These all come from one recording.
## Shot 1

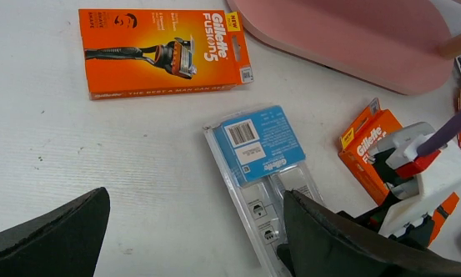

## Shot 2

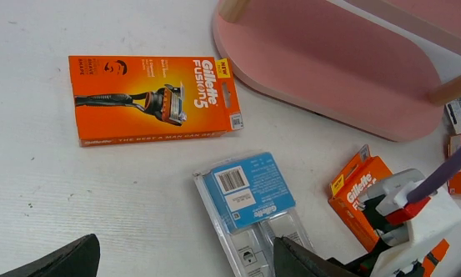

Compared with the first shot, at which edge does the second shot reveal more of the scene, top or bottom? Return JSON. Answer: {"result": "top"}
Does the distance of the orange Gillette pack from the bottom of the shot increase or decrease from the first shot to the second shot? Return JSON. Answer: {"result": "decrease"}
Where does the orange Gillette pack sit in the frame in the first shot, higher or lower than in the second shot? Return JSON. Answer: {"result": "higher"}
